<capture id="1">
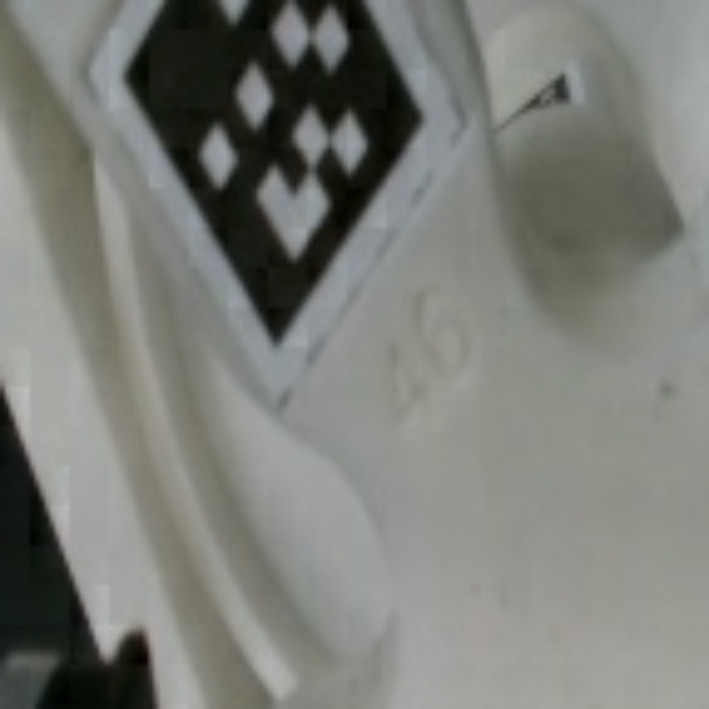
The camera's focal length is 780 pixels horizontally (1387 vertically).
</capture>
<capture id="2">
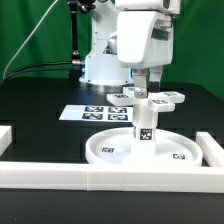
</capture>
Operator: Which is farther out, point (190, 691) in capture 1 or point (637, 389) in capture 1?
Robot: point (190, 691) in capture 1
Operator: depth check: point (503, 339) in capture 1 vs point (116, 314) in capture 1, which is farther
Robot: point (116, 314) in capture 1
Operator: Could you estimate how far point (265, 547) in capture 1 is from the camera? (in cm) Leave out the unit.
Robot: 21.5
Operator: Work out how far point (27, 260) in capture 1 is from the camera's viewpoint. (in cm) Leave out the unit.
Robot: 18.0
